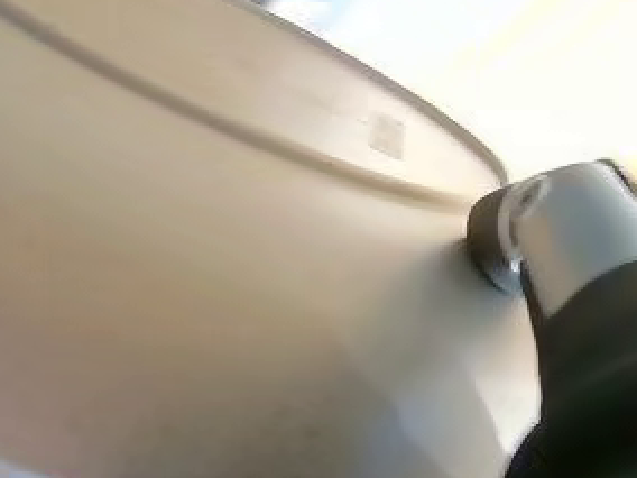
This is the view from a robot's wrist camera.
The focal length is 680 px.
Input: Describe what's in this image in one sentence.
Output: A blurry close-up of a large, smooth beige surface with a raised ridge and a small square mark, with a grey and black gripper part at the right edge.
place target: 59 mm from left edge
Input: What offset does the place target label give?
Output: The label gives 59 mm from the left edge.
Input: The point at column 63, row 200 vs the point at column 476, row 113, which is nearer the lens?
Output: the point at column 63, row 200
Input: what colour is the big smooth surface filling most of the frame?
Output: Beige, or off-white
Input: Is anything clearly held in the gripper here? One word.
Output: No
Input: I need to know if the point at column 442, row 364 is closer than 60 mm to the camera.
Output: nope
